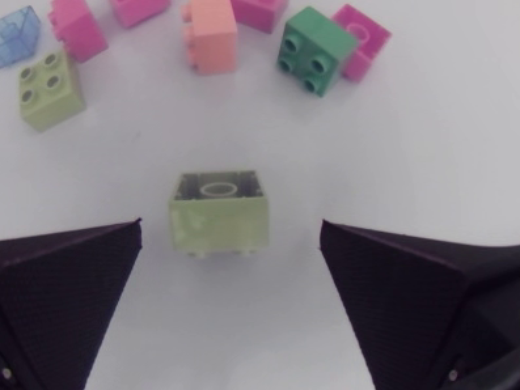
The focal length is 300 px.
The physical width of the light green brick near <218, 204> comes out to 0.03m.
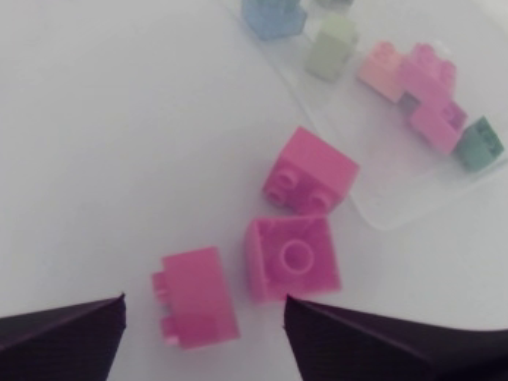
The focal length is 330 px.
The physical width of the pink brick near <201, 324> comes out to 0.02m.
